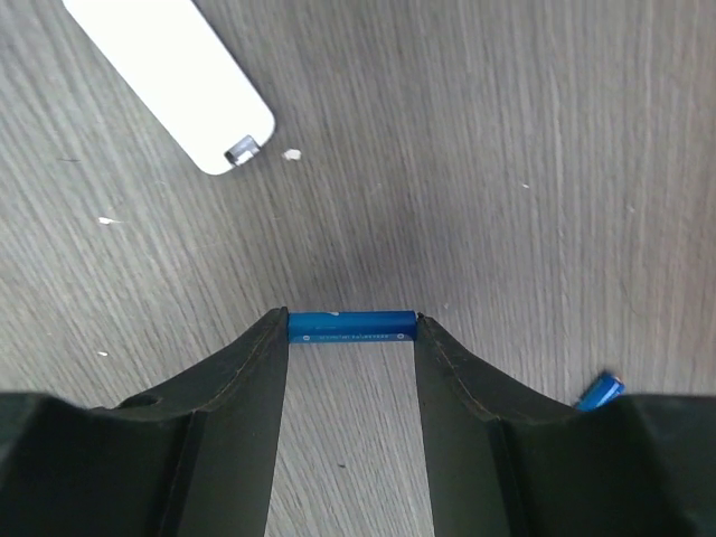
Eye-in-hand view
Seen from the camera, the spot at pixel (602, 135) lies at a depth of 15.5 cm.
The 3D distance between the spot at pixel (602, 135) and the spot at pixel (6, 314) comes to 21.2 cm.
Going straight from the spot at pixel (378, 318) to the spot at pixel (84, 68) covers 11.1 cm.
Measured point to point, the spot at pixel (366, 245) and the spot at pixel (26, 189) are 10.6 cm apart.
By my estimate, the spot at pixel (26, 189) is 12.8 cm from the camera.
Out of the spot at pixel (366, 245) and the spot at pixel (365, 476), closest to the camera is the spot at pixel (366, 245).
The spot at pixel (84, 68) appears at a camera distance of 11.9 cm.
